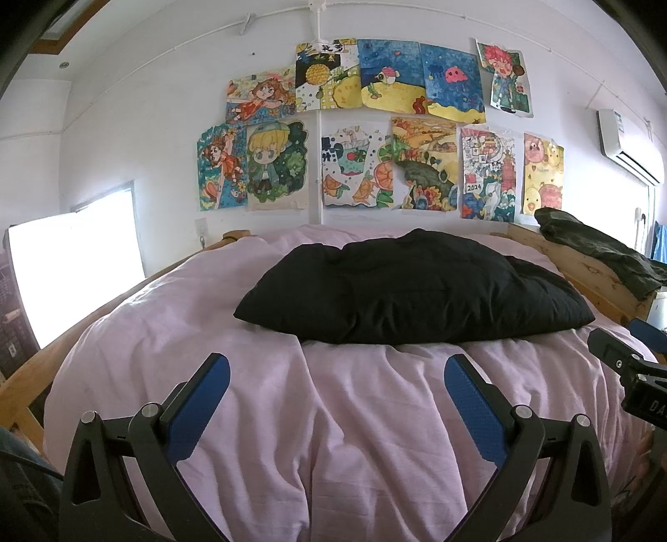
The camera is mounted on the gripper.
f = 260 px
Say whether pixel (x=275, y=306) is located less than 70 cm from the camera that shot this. Yes.
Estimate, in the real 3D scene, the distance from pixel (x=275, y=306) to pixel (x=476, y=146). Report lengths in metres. 0.984 m.
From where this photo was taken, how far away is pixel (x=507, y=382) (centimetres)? 21.8 cm.
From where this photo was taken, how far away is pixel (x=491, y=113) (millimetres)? 731 mm.
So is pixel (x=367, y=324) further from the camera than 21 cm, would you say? Yes.
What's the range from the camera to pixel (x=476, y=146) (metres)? 0.799 m.
